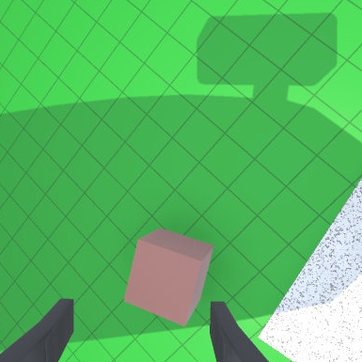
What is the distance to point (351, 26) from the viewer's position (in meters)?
0.210

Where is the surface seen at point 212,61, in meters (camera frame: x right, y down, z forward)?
(0.022, -0.086, 0.234)

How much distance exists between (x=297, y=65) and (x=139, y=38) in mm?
118

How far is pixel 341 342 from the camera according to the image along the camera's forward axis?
0.712ft

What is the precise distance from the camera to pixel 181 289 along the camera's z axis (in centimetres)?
20.1

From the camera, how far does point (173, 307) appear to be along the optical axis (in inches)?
8.01

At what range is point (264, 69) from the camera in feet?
0.737

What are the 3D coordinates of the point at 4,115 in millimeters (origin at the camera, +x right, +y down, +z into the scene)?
(-160, -59, 287)

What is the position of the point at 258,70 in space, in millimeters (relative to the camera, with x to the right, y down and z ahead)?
(53, -76, 226)

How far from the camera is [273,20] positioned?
0.729ft

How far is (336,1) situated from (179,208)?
0.171m

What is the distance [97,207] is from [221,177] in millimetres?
104

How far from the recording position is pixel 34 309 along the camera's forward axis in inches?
11.23

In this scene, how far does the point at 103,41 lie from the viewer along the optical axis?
25.7cm

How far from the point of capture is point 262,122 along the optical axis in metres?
0.226
